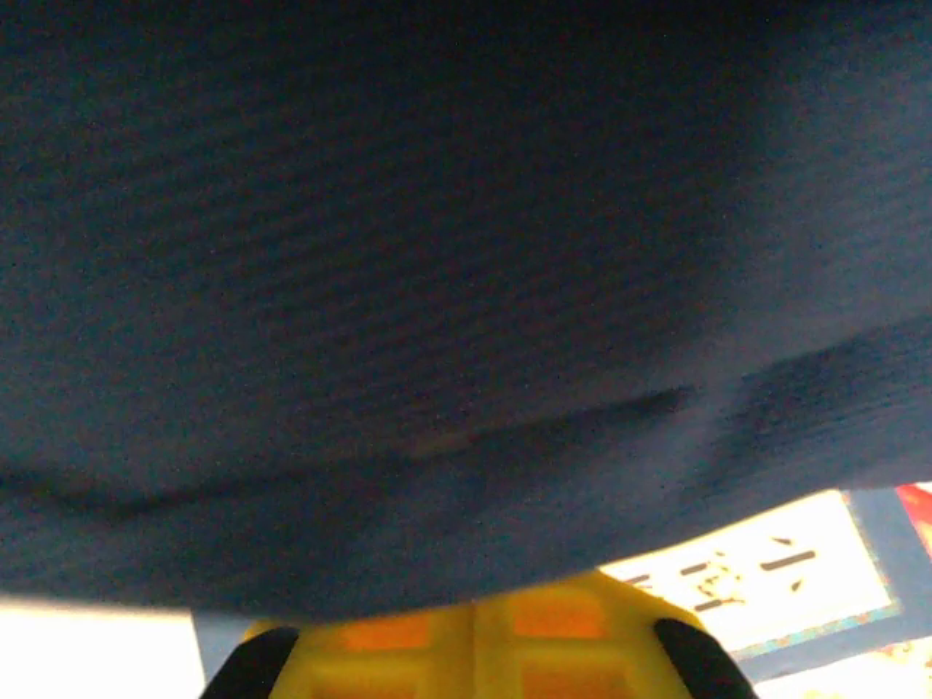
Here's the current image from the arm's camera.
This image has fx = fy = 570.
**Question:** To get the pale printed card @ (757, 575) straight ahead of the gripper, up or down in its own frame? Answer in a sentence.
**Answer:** To aim directly at the pale printed card @ (757, 575), the end effector must shift, in its own frame, down.

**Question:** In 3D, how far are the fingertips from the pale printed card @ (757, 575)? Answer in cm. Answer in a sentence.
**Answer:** The pale printed card @ (757, 575) is located 8.9 cm from the end effector's fingertips.

